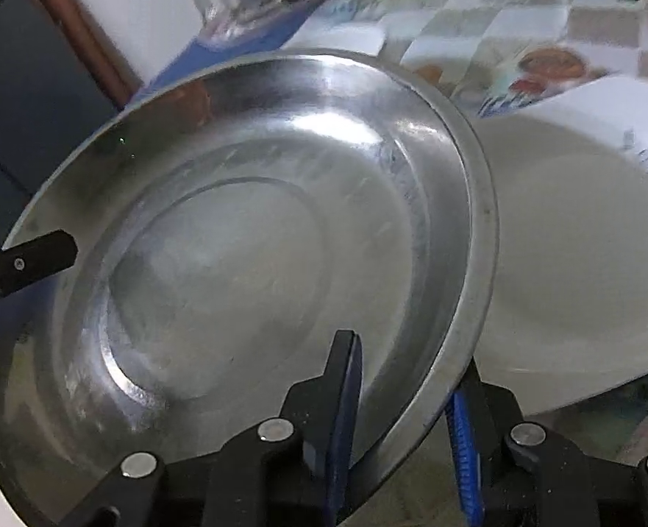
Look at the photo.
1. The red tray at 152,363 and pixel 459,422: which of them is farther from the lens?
Not found.
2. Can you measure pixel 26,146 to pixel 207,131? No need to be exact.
1340 millimeters.
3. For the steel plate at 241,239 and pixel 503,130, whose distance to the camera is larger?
Pixel 503,130.
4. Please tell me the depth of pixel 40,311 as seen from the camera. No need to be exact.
194 millimeters.
